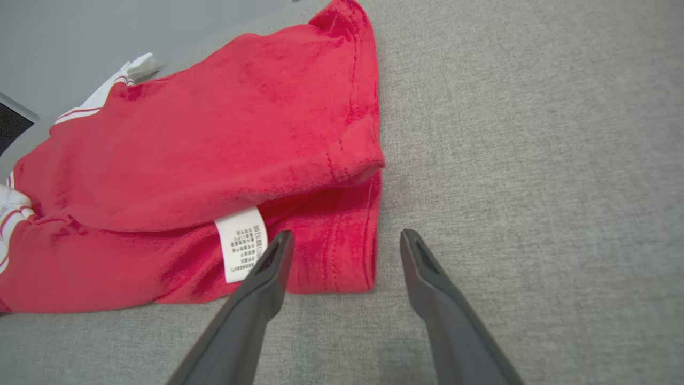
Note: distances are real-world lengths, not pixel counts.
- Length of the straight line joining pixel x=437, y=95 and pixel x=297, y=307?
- ~13.2 cm
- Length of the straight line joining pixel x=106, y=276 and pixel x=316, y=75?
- ~17.6 cm
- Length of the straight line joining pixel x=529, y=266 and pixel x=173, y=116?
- ~25.5 cm
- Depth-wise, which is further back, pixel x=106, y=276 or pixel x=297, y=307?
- pixel x=106, y=276
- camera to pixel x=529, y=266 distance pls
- ~9.9 cm
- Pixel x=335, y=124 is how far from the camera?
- ~14.9 cm
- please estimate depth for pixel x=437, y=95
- ~14.4 cm
